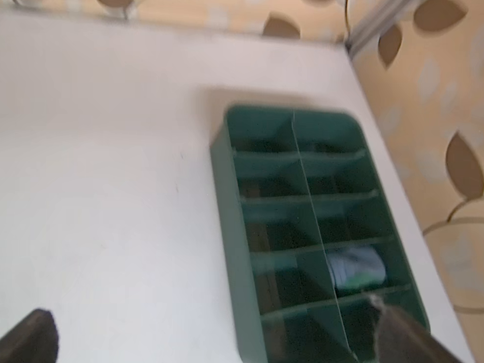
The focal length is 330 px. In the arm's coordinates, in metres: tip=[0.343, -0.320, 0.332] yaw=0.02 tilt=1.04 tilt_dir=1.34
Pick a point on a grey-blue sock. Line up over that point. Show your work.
Grey-blue sock: at (358, 264)
Where the gripper would land: (98, 343)
Offset right in the image ≈ 0.310 m
Offset up in the image ≈ 0.082 m
Image right, in the arm's axes = (cos(yaw), sin(yaw)) = (cos(0.02), sin(0.02)) = (1.000, 0.020)
Image up, in the arm's axes = (-sin(yaw), cos(yaw)) = (-0.020, 1.000)
Move = offset right · image right + offset up · image up = 0.310 · (1.000, 0.020) + 0.082 · (-0.020, 1.000) = (0.308, 0.088) m
Target = tip + move = (0.343, -0.320) + (0.308, 0.088) = (0.651, -0.232) m
Length of the move = √(0.308² + 0.088²) = 0.320 m
Lined up before the move (within 0.02 m)? 0.320 ≥ 0.02, so no
